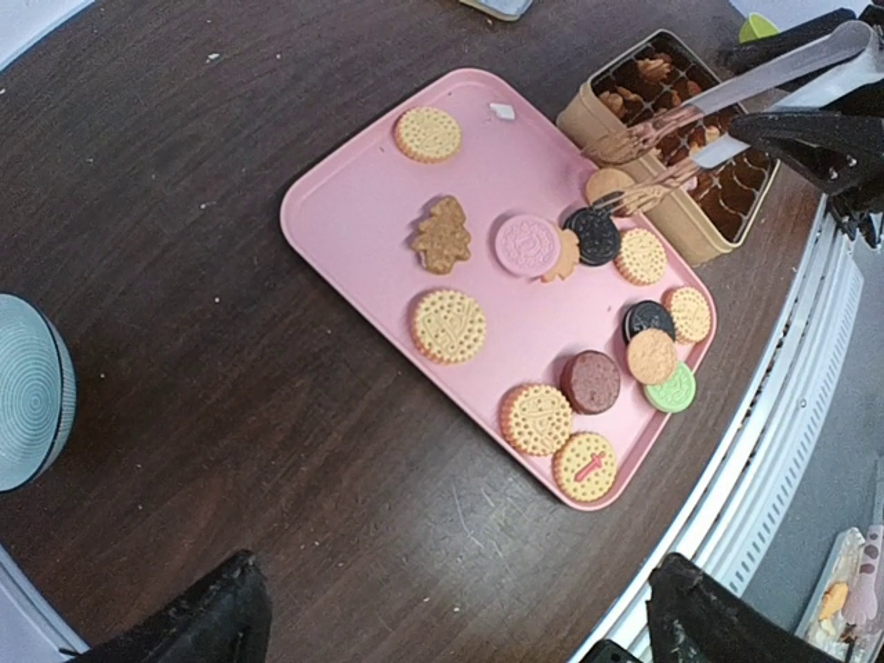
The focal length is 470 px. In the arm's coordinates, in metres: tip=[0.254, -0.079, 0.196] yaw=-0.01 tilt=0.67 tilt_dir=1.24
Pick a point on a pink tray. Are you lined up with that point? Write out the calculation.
Pink tray: pixel (351, 213)
Going straight down, the gripper lands at: (383, 492)
Error right in the image ~ -0.028 m
Error up in the image ~ 0.180 m
Image right, in the arm's axes = (cos(yaw), sin(yaw)) = (cos(-0.01), sin(-0.01)) = (1.000, -0.010)
Image up, in the arm's axes = (-sin(yaw), cos(yaw)) = (0.010, 1.000)
Move = error right * image right + error up * image up = -0.028 * (1.000, -0.010) + 0.180 * (0.010, 1.000) = (-0.026, 0.180) m
Goal = tip + move = (0.254, -0.079) + (-0.026, 0.180) = (0.228, 0.101) m
Length of the move = sqrt((-0.026)**2 + 0.180**2) = 0.182 m
Lined up (within 0.02 m)? 0.182 >= 0.02, so no
